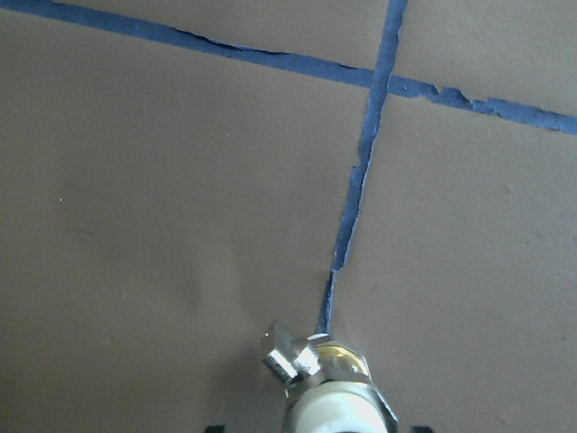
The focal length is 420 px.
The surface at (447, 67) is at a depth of 9.0 inches.
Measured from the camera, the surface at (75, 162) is 9.0 inches away.
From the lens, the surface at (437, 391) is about 9.0 inches away.
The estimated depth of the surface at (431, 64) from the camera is 9.0 inches.
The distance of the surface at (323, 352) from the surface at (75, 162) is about 6.5 inches.
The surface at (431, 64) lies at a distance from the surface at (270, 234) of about 5.0 inches.
